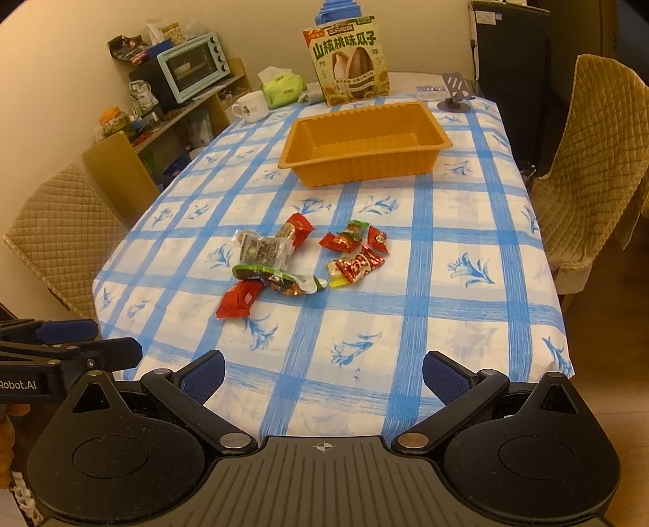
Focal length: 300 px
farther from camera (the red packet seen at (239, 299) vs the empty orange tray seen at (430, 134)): the empty orange tray
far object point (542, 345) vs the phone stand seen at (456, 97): the phone stand seen at (456, 97)
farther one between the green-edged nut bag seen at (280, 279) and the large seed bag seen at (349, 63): the large seed bag
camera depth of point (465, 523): 1.3 inches
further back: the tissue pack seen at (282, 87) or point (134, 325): the tissue pack seen at (282, 87)
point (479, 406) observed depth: 2.6 inches
